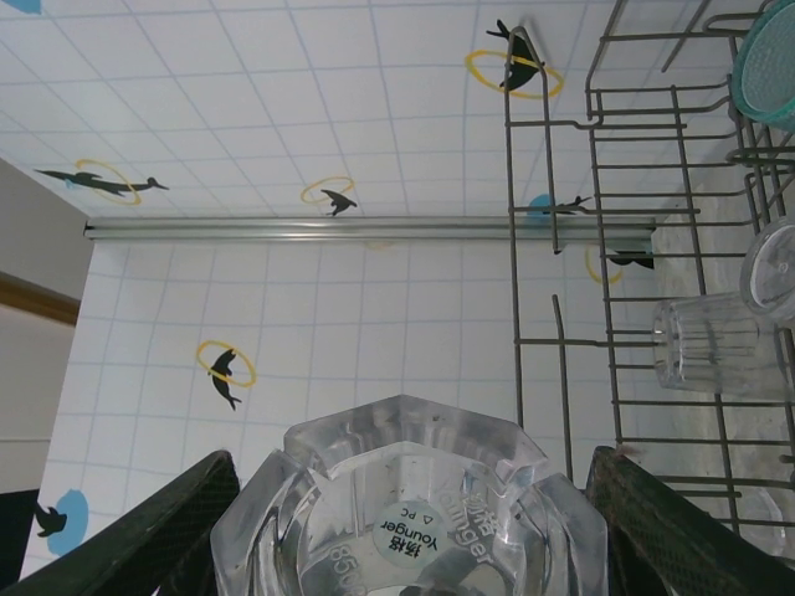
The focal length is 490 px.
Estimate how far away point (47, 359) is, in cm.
201.0
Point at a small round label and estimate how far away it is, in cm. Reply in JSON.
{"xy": [410, 533], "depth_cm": 8.9}
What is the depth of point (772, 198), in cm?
44.5
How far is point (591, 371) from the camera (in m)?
0.736
